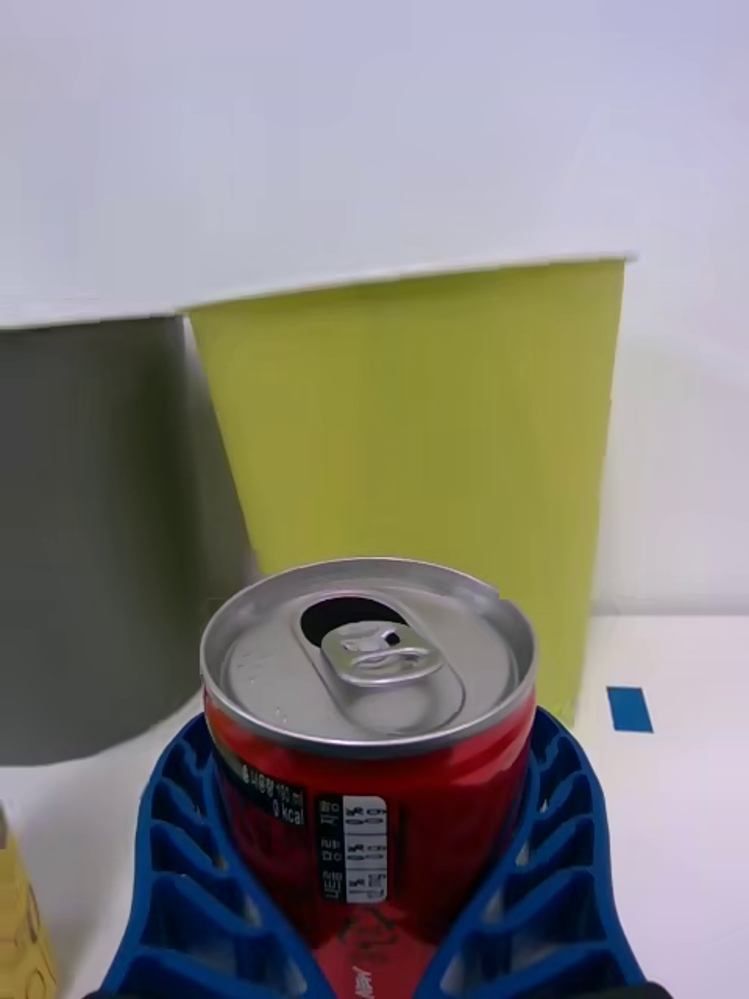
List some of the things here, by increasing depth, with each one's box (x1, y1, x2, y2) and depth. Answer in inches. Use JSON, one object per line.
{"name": "yellow object", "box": [190, 261, 624, 721], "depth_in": 8.6}
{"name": "dark gray bin", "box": [0, 318, 247, 765], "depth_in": 12.4}
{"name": "blue tape piece", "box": [607, 687, 654, 734], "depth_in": 13.0}

